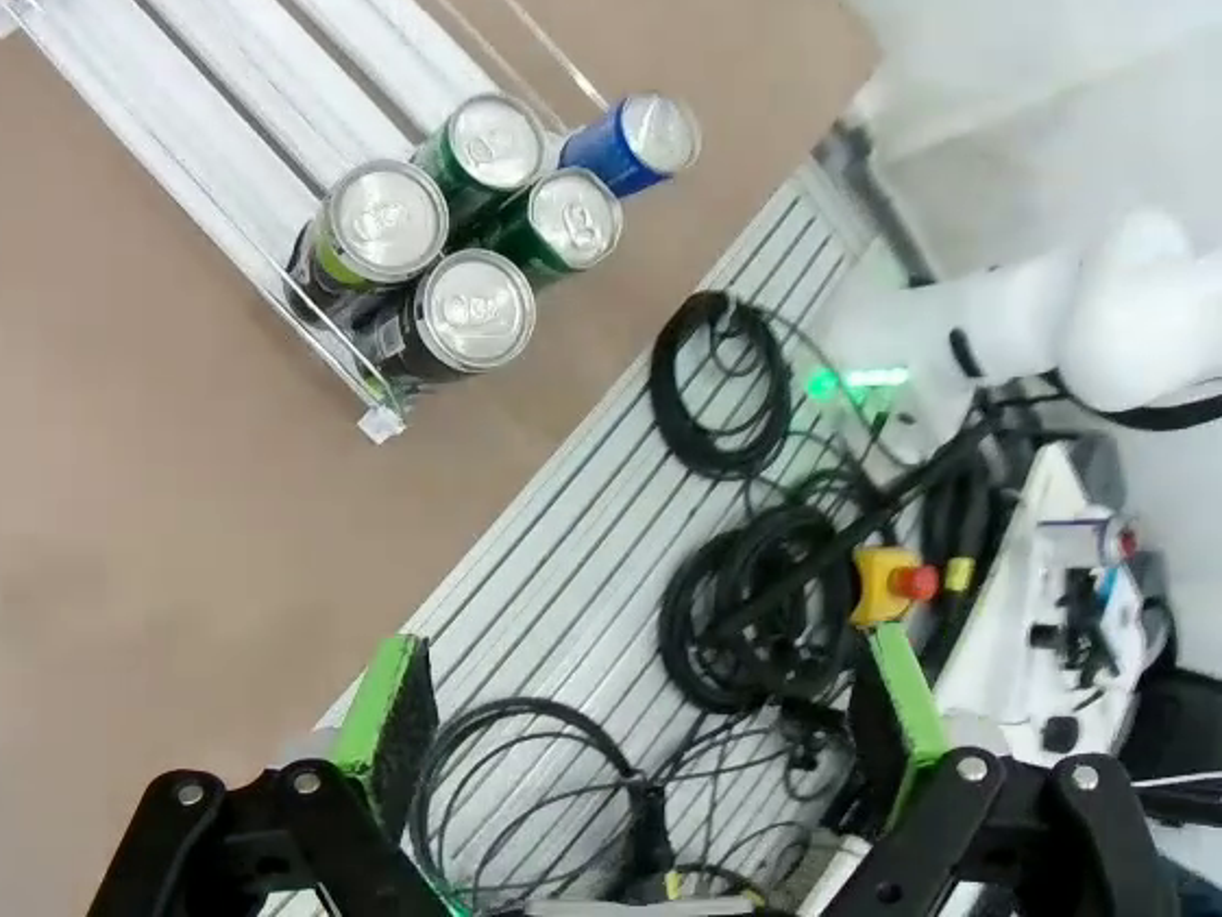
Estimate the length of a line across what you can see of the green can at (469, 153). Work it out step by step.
True size: about 4.5 cm
Edge pixels: (445, 125), (507, 195)
Size in pixels = sqrt((507 - 445)^2 + (195 - 125)^2) = 94 px
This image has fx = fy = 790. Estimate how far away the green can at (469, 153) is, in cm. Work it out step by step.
Distance = focal length * true size / size in pixels = 790 * 4.5 / 94 = 37.8 cm
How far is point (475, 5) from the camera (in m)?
0.529
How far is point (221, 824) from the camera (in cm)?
8.9
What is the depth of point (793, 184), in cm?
84.7
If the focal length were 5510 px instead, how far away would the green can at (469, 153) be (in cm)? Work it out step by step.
Distance = focal length * true size / size in pixels = 5510 * 4.5 / 94 = 263.8 cm
